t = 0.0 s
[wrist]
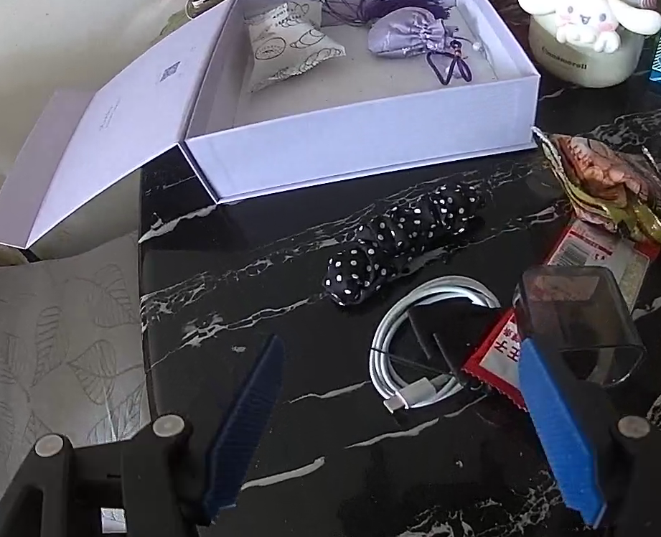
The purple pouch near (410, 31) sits 32.0cm from the camera.
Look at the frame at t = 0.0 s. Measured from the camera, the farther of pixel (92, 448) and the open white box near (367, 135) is the open white box near (367, 135).
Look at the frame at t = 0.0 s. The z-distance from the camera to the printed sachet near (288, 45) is 33.7cm.
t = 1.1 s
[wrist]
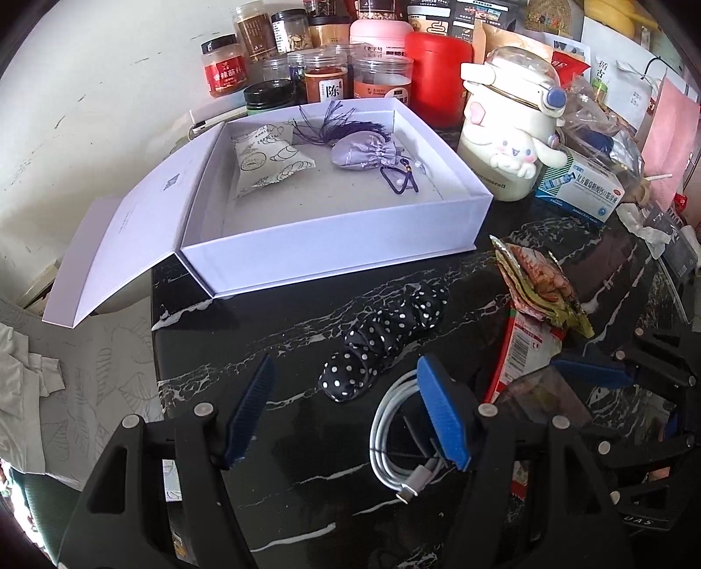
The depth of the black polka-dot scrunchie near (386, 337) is 15.5cm.
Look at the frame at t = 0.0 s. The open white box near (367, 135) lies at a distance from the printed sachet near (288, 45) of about 14.4cm.
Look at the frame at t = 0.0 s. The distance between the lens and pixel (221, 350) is 24.8cm.
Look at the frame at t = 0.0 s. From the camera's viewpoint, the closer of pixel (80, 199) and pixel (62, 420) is pixel (80, 199).
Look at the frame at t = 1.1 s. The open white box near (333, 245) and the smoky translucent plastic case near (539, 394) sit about 15.9cm from each other.
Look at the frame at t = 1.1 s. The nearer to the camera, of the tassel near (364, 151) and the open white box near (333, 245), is the open white box.
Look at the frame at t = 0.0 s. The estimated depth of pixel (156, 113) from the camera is 29.8cm.
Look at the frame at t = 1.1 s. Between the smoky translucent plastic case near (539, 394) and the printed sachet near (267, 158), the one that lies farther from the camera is the printed sachet.
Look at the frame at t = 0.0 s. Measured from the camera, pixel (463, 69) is 29.8cm away.
